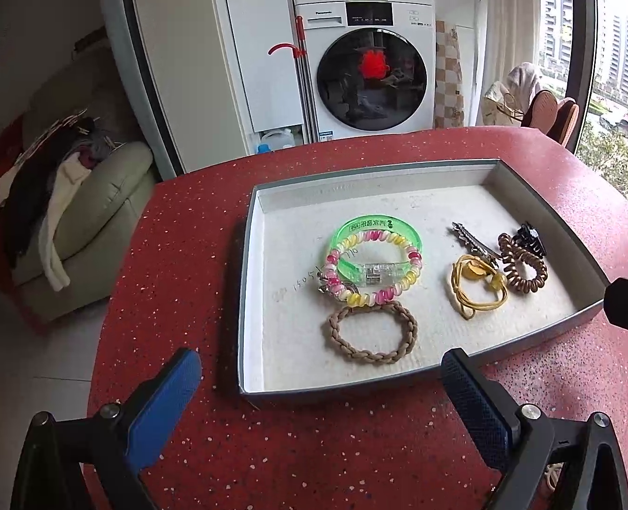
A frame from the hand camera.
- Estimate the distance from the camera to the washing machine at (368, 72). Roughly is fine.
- Around 1047 millimeters
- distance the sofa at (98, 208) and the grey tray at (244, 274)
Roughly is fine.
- Around 742 millimeters
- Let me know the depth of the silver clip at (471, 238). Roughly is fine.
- Around 232 millimeters
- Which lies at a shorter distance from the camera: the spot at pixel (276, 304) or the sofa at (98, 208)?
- The spot at pixel (276, 304)
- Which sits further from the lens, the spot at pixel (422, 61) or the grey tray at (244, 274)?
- The spot at pixel (422, 61)
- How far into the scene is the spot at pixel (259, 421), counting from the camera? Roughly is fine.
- Around 159 millimeters
